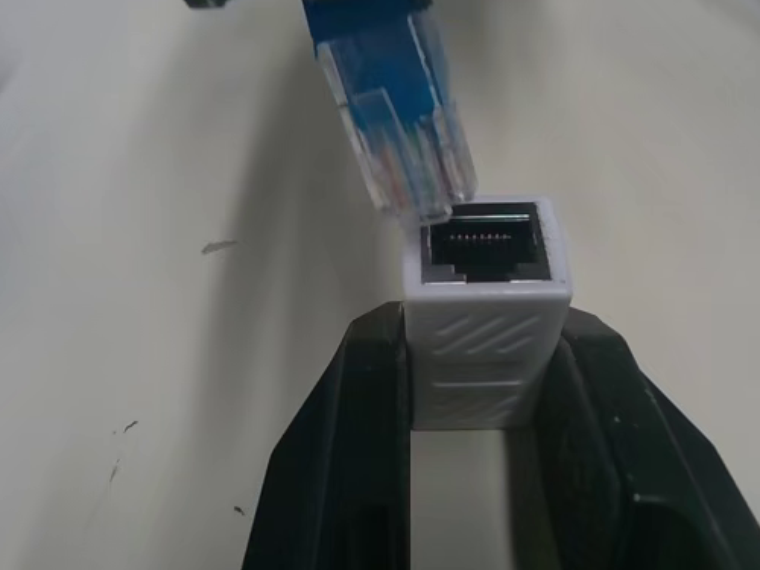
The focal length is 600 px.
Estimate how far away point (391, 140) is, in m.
0.067
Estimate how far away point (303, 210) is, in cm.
12.9
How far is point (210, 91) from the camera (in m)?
0.159
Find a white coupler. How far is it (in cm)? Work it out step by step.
Pixel: (484, 295)
Endpoints: (405, 314), (566, 314)
Span in pixels = 566 - 405 = 161 px
Real span: about 2.0 cm
Depth = focal length * real span / span in pixels = 600 * 2.0 / 161 = 7.5 cm
